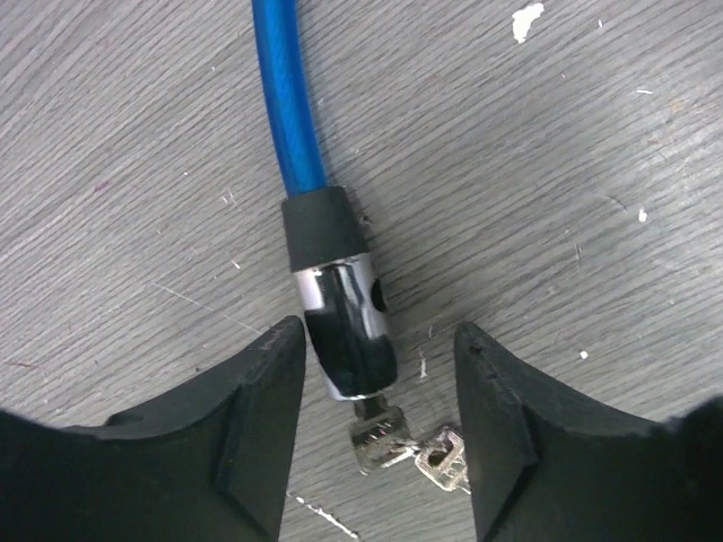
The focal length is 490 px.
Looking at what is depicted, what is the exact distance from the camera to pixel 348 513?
0.563 feet

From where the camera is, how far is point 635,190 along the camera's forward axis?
0.13 m

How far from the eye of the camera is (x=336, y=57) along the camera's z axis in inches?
5.83

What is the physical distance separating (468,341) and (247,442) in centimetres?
6.0

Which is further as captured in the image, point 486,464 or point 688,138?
point 688,138

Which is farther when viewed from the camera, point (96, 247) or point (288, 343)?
point (96, 247)

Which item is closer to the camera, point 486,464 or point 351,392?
point 486,464

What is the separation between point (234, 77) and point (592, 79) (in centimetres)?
10.8

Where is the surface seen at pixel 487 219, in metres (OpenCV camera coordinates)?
(0.037, -0.015, 0.143)

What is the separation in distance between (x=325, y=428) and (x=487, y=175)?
0.327 feet

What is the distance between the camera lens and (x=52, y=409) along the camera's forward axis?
202 millimetres

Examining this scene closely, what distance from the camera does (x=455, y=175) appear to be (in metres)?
0.14

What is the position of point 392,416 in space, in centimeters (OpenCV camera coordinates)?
(1.0, 4.5, 15.1)

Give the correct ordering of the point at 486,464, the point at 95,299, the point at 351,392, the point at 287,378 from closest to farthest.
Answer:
the point at 486,464
the point at 287,378
the point at 351,392
the point at 95,299

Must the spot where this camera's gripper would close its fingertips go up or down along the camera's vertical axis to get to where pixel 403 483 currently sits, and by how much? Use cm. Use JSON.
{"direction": "down", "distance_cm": 5.3}

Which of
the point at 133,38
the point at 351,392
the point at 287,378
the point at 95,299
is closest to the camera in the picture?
the point at 287,378

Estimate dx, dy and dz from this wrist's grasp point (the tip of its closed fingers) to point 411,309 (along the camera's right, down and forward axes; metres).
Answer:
(0.011, -0.007, 0.004)

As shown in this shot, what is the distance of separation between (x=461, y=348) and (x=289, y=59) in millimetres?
97

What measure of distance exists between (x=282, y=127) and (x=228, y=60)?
0.113ft

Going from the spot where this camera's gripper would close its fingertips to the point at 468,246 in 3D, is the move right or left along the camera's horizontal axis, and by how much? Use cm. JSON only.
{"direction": "right", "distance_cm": 2.7}

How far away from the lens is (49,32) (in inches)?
6.88

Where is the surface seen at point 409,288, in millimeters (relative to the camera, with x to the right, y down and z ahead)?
(15, 6, 153)

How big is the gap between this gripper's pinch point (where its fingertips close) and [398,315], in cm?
1.0

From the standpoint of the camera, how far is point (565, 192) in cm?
13.6

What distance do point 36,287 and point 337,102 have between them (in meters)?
0.14

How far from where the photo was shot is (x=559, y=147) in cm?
13.4

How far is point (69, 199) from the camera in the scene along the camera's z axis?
0.18m
